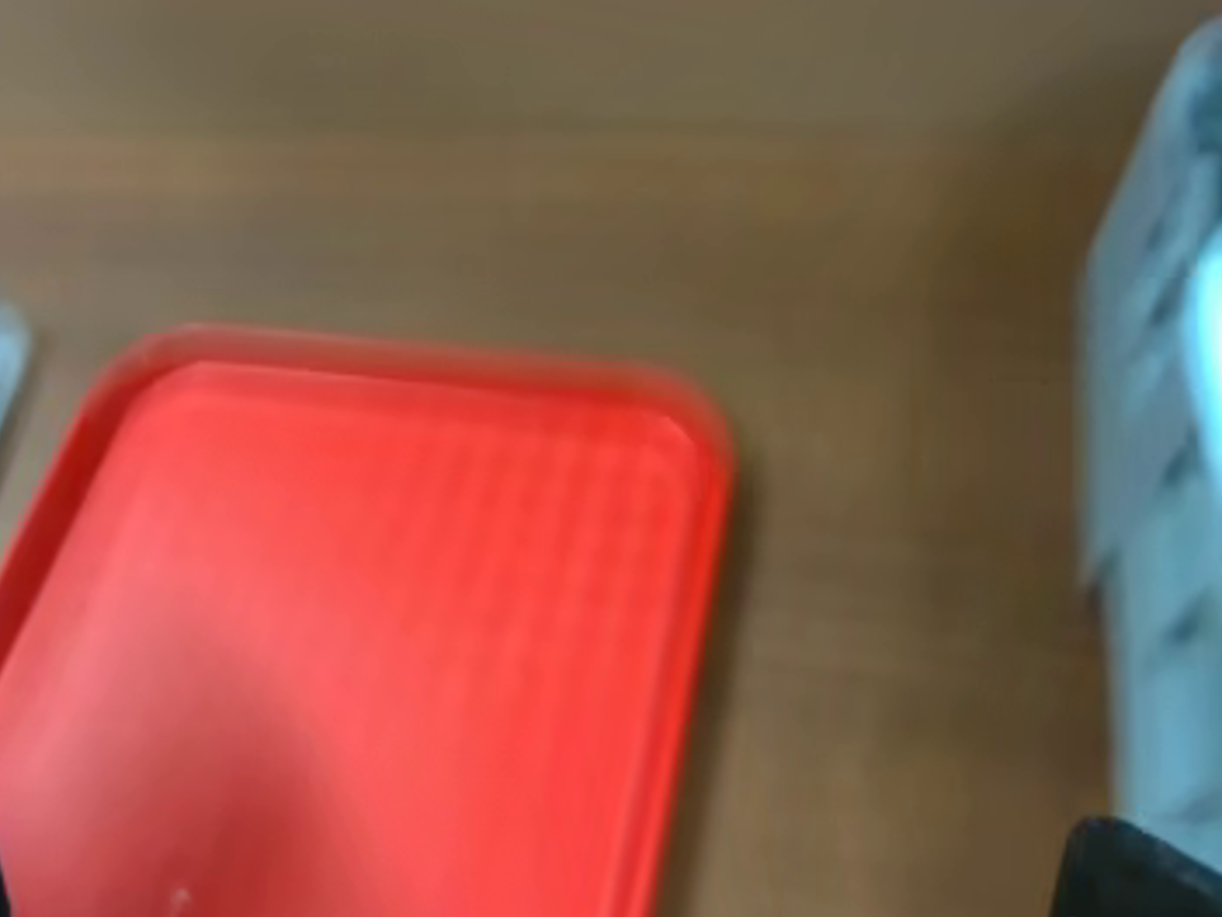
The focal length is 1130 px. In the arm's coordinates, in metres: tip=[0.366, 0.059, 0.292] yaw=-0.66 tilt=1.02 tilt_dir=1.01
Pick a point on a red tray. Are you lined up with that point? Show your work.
Red tray: at (303, 724)
Spot straight below the gripper: below the picture
Offset right in the picture ≈ -0.137 m
Offset up in the picture ≈ 0.127 m
Picture right, in the arm's axes = (cos(yaw), sin(yaw)) = (cos(-0.66), sin(-0.66)) = (0.790, -0.613)
Picture up, in the arm's axes = (-sin(yaw), cos(yaw)) = (0.613, 0.790)
Move = offset right * picture right + offset up * picture up = -0.137 * (0.790, -0.613) + 0.127 * (0.613, 0.790) = (-0.030, 0.184) m
Target = tip + move = (0.366, 0.059) + (-0.030, 0.184) = (0.336, 0.243) m
Distance to move = sqrt((-0.030)^2 + 0.184^2) = 0.186 m
Lined up (within 0.02 m)? 0.186 >= 0.02, so no
